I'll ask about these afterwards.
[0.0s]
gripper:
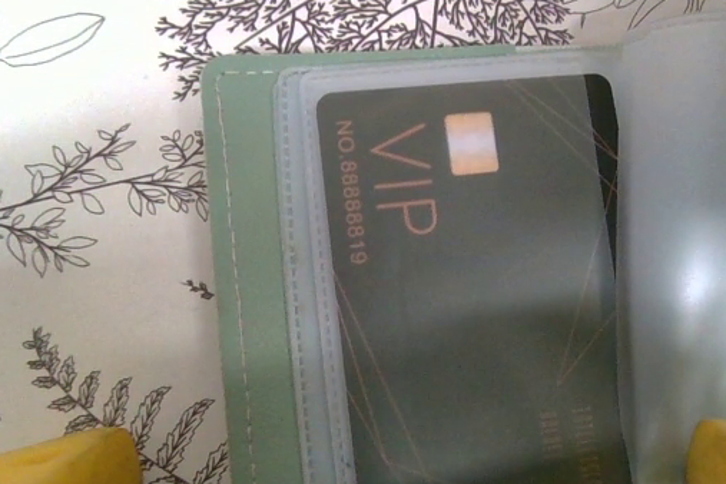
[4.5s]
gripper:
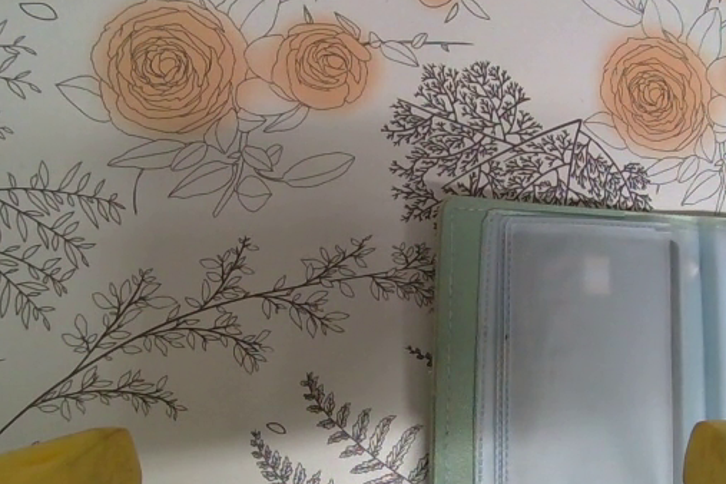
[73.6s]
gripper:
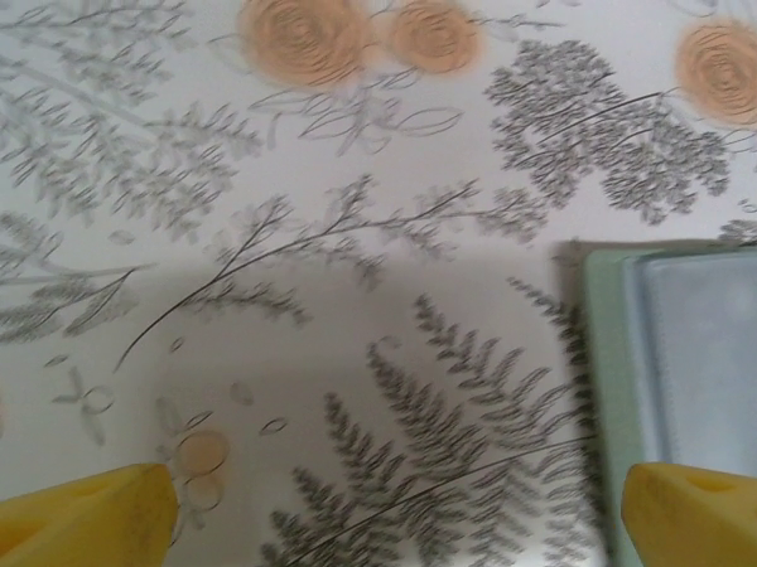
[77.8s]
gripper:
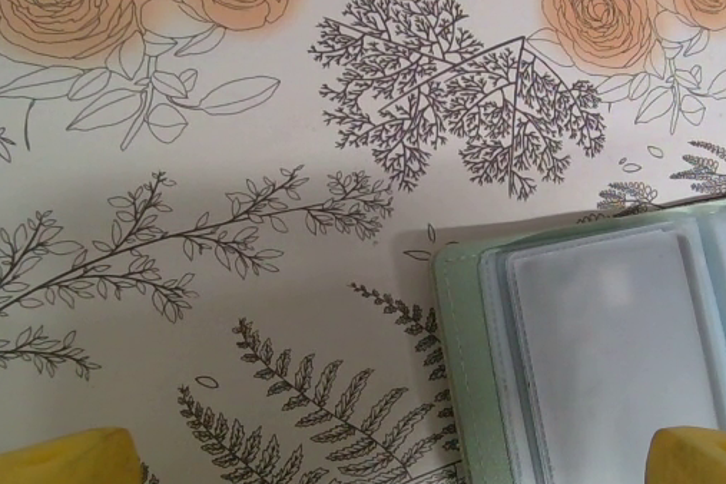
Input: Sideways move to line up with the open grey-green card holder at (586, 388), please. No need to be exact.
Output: right 4 centimeters
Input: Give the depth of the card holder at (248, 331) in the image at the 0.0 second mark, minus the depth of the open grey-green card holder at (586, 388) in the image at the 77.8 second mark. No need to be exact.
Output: -5 centimeters
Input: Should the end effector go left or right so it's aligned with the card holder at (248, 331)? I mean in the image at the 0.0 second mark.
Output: left
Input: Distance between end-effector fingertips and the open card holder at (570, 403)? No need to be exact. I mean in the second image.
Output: approx. 8 centimeters
